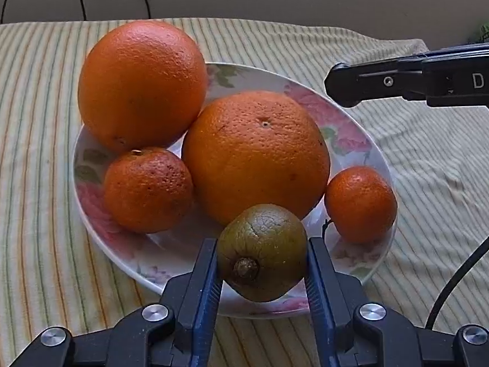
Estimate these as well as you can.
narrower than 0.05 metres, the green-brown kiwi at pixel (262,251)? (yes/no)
Yes.

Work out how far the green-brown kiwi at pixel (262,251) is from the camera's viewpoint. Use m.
Approximately 0.10 metres.

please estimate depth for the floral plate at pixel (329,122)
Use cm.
Approximately 23 centimetres.

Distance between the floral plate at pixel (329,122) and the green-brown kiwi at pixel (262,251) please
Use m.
Approximately 0.14 metres.

